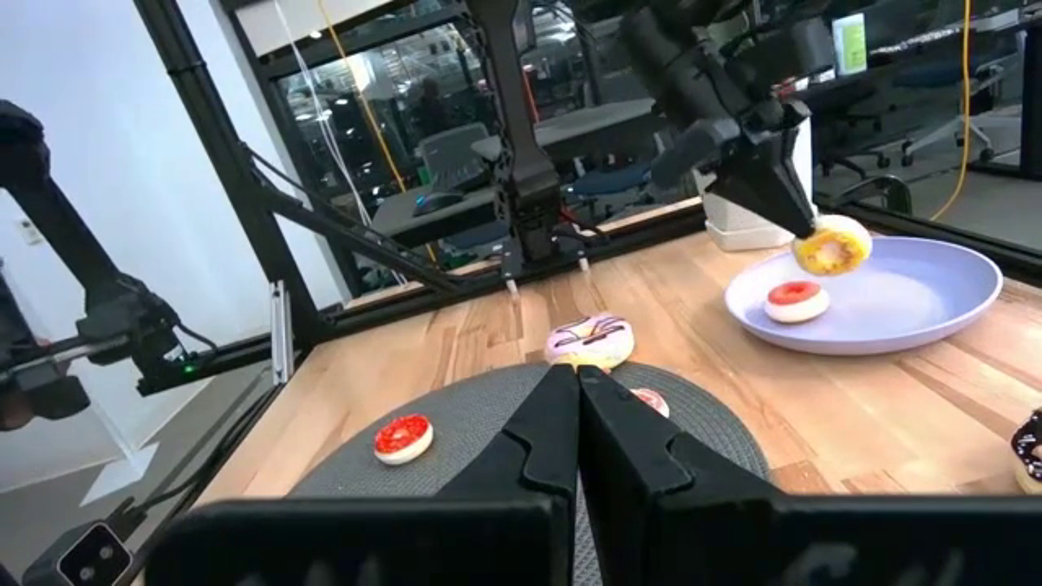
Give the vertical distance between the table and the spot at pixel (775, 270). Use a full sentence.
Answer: Relative to the table, the height of the spot at pixel (775, 270) is 1.8 centimeters.
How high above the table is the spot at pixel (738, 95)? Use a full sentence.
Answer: The spot at pixel (738, 95) is 20.2 centimeters above the table.
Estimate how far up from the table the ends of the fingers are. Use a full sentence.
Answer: The fingertips are 18.7 centimeters off the table.
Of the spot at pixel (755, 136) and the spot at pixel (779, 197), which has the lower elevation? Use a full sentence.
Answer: The one that's lower is the spot at pixel (779, 197).
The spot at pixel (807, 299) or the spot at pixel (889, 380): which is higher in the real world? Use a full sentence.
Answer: Of the spot at pixel (807, 299) and the spot at pixel (889, 380), the spot at pixel (807, 299) is higher.
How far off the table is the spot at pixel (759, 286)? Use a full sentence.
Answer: Relative to the table, the height of the spot at pixel (759, 286) is 1.5 centimeters.
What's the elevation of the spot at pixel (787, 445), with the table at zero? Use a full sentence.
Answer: Measured up from the table, the spot at pixel (787, 445) is at 0.0 centimeters.
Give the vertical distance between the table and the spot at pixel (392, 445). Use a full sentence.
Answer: Relative to the table, the height of the spot at pixel (392, 445) is 2.0 centimeters.
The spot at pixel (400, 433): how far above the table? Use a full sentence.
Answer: Measured up from the table, the spot at pixel (400, 433) is at 2.2 centimeters.
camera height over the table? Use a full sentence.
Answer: The lens's height over the table is 24.4 centimeters.
